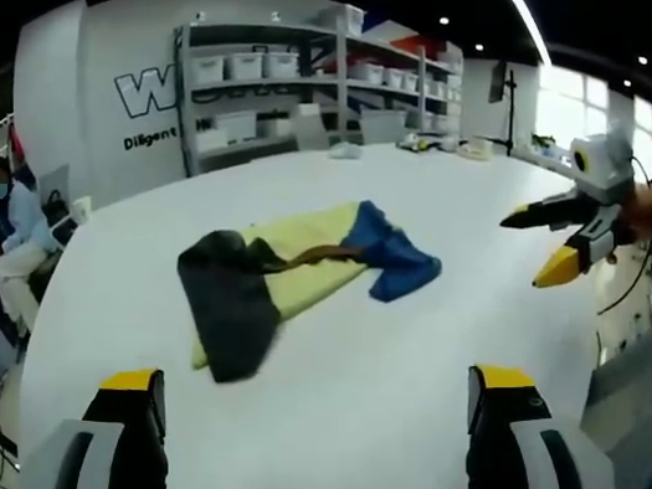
From where the picture was taken, point (x=301, y=274) is about 350 mm away.
Relative to the camera, point (x=445, y=111) sits at a depth of 3932 mm.
Point (x=362, y=292) lies at roughly 324 mm from the camera.
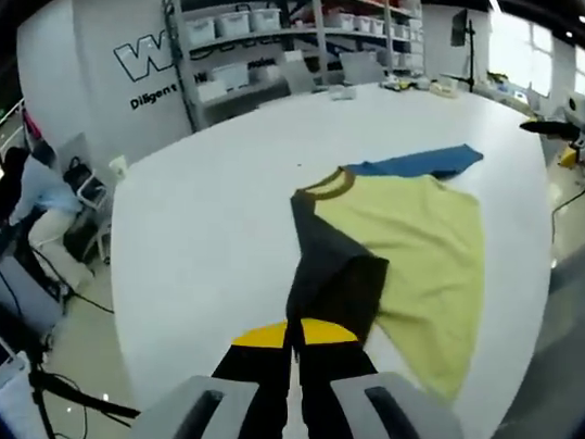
From where the picture was taken, point (x=198, y=167) is about 603 mm away.
Relative to the camera, point (x=288, y=145) sits at a depth of 625 mm.
Point (x=156, y=147) lies at roughly 2108 mm from the camera.
